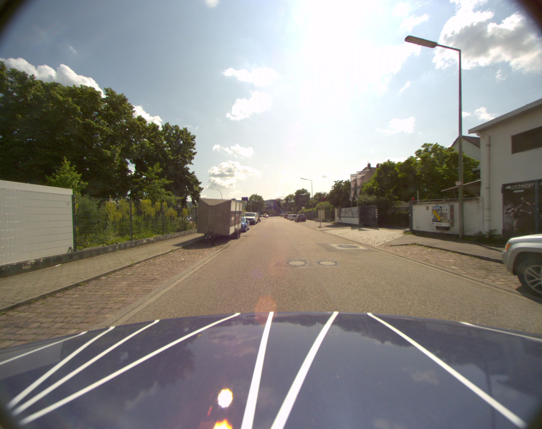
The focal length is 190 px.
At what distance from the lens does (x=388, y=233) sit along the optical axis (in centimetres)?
1306

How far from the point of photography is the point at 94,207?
973 centimetres

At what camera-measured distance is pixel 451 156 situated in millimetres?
18804

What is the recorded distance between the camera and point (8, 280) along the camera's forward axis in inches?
183

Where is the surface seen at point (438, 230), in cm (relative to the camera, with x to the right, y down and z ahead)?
(829, 67, 948)

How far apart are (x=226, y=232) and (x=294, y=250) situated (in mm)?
4552

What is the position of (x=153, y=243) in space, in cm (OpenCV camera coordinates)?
(-638, 143, 1023)

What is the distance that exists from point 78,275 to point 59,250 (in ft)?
8.61

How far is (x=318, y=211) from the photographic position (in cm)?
3536

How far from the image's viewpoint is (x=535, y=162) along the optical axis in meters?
6.13

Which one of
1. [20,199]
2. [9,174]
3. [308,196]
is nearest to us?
[20,199]

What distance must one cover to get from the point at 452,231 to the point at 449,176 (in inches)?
514

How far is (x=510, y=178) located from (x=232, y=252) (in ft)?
36.3

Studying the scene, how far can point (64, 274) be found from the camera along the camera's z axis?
17.6 ft

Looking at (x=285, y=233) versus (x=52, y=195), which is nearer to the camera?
(x=52, y=195)

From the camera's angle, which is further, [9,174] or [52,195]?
[9,174]

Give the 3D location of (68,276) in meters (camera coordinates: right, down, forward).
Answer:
(-5.57, 1.64, 5.21)

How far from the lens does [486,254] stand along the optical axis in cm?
644

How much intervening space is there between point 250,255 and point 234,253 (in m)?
1.23

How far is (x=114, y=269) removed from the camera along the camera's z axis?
235 inches

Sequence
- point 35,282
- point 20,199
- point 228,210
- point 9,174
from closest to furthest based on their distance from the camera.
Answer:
point 35,282
point 20,199
point 228,210
point 9,174

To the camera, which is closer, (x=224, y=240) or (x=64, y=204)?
(x=64, y=204)

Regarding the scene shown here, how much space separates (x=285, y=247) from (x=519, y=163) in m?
9.00
